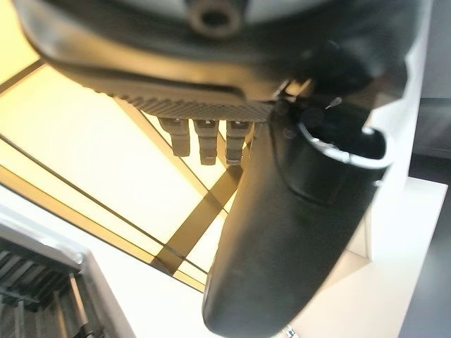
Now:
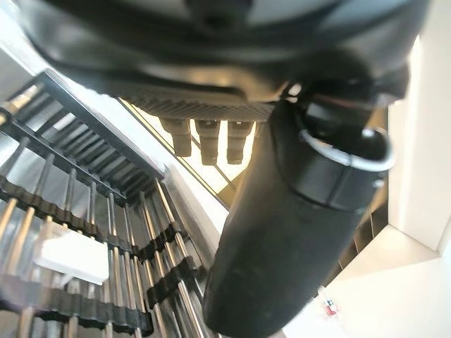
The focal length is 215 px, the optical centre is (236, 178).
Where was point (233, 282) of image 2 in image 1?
on the gripper
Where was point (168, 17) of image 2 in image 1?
on the gripper
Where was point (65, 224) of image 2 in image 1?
out of view
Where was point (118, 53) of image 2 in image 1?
on the gripper
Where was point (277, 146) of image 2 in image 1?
on the gripper
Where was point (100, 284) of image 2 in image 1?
out of view
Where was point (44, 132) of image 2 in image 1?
out of view
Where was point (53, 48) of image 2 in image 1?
on the gripper
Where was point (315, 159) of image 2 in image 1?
on the gripper
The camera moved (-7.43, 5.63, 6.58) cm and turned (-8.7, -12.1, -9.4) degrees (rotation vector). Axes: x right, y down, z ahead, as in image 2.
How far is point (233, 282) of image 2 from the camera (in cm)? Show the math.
In image 1: it moves with the camera, so can't triangulate
Estimated depth ≈ 7.7 cm
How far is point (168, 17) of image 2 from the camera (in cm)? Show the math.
In image 1: it moves with the camera, so can't triangulate
Estimated depth ≈ 4.4 cm
